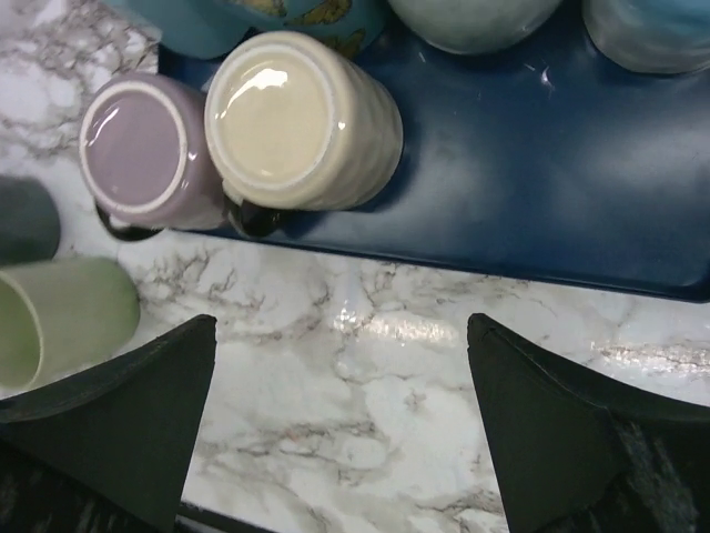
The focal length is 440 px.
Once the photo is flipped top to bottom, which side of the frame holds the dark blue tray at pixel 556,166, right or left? right
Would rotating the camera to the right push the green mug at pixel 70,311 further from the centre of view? yes
